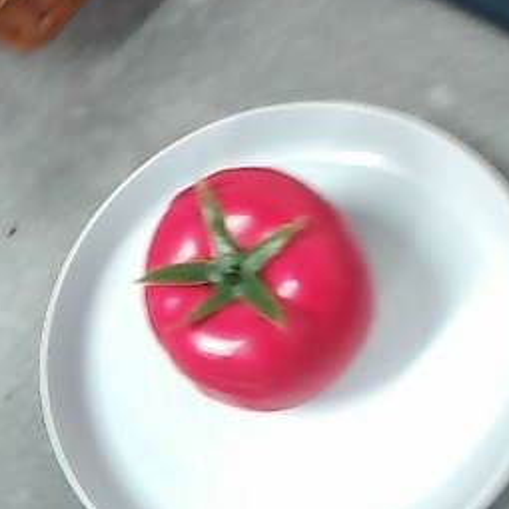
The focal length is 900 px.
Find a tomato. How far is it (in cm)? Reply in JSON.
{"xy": [258, 280], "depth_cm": 27.7}
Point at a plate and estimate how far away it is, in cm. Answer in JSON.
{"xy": [320, 498], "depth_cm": 31.2}
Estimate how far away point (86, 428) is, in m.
0.344
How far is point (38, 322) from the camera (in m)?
0.380
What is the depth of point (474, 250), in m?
0.317
